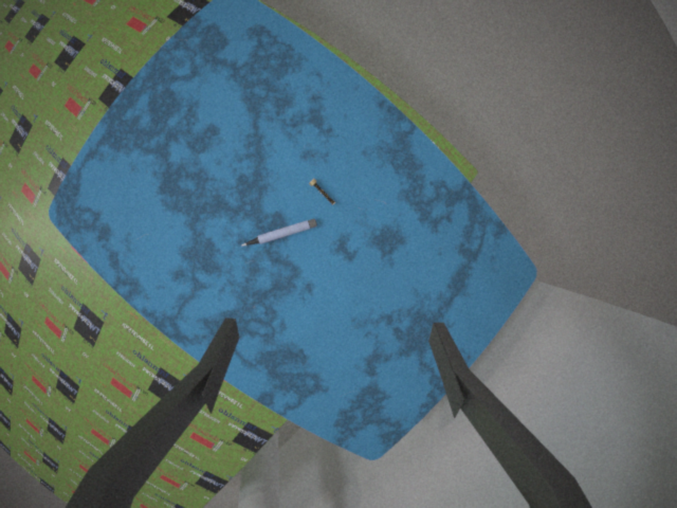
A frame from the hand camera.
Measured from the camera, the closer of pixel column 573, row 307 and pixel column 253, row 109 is pixel column 253, row 109.
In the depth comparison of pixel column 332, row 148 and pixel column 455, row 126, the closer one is pixel column 332, row 148.
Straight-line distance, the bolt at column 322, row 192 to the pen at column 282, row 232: sixty-seven millimetres.
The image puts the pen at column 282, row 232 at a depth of three hundred fifty-seven millimetres.
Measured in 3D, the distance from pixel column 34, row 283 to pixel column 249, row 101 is four hundred forty-one millimetres.
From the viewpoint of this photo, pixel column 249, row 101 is three hundred thirty-seven millimetres away.
